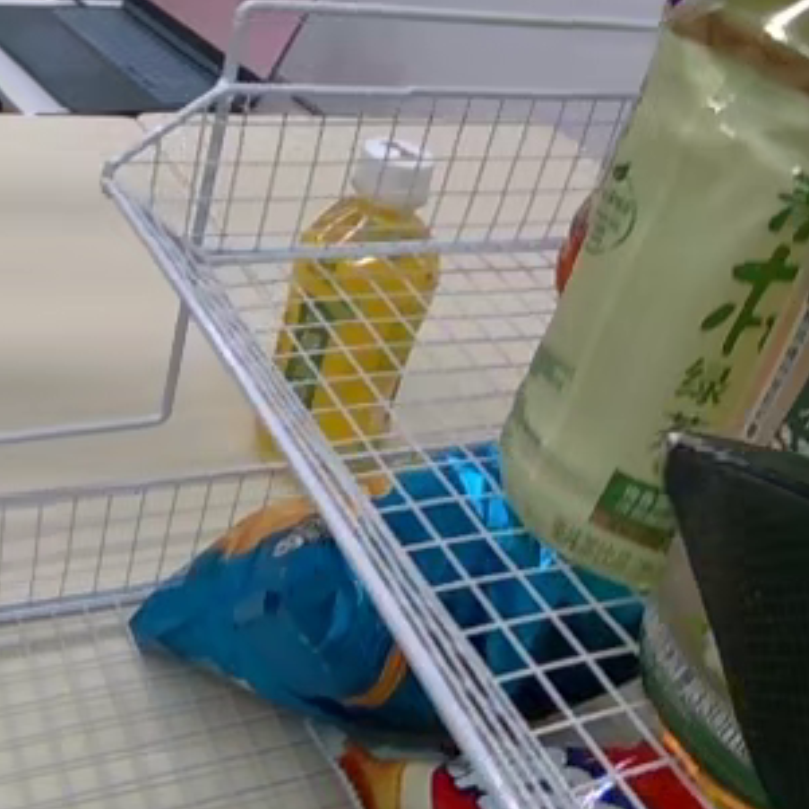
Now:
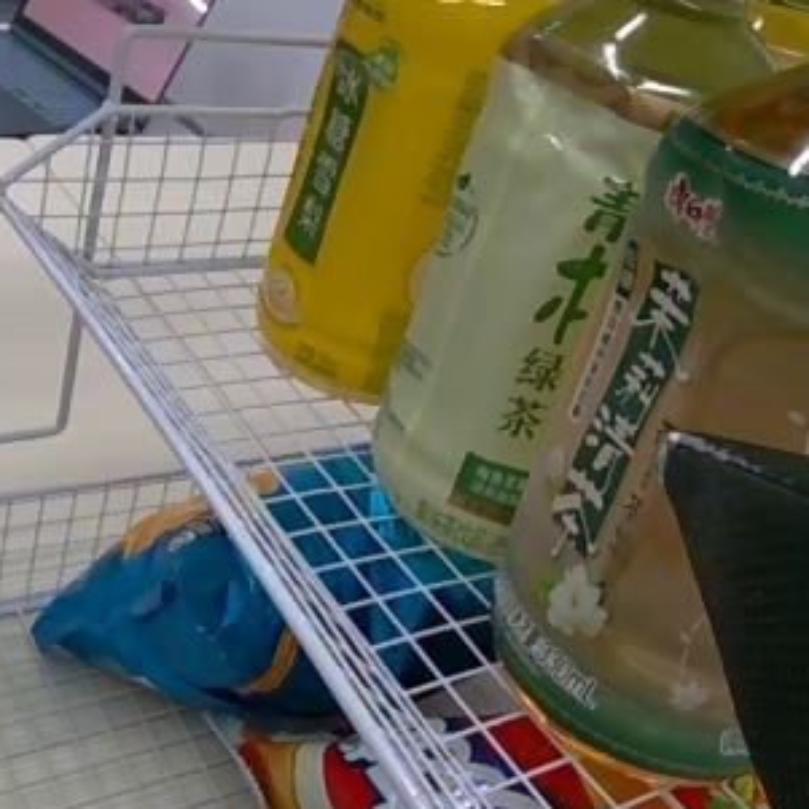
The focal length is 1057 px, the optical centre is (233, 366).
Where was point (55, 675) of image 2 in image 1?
[152, 672]
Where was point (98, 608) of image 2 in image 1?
[197, 608]
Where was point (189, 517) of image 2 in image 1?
[296, 519]
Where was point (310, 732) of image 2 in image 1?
[416, 749]
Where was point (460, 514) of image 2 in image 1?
[603, 536]
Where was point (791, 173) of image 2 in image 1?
out of view
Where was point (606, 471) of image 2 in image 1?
hidden
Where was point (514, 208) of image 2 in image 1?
[677, 201]
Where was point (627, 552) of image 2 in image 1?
hidden
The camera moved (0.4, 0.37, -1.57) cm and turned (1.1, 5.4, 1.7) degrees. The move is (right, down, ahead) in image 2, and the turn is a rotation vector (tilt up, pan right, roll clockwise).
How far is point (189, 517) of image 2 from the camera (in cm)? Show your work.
Same point in image 1: (296, 519)
Lens distortion: small
With the camera's turn undone = (296, 519) rotated by (-1.1, -5.4, -1.7) degrees = (201, 539)
Shift in y = 539 - 517 = 22 px
Pixels from centre = 539 - 366 = 173 px
Depth = (focal length * move down - pixels from centre * move ahead) / shift = (1057 * 0.37 - 173 * (-1.57)) / 22 = (391.09 - (-271.61)) / 22 = 662.7 / 22 = 30.1 cm
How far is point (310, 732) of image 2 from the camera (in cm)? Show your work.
Same point in image 1: (416, 749)
Lens distortion: small
With the camera's turn undone = (416, 749) rotated by (-1.1, -5.4, -1.7) degrees = (327, 763)
Shift in y = 763 - 732 = 31 px
Pixels from centre = 763 - 366 = 397 px
Depth = (focal length * move down - pixels from centre * move ahead) / shift = (1057 * 0.37 - 397 * (-1.57)) / 31 = (391.09 - (-623.29)) / 31 = 1014.38 / 31 = 32.7 cm
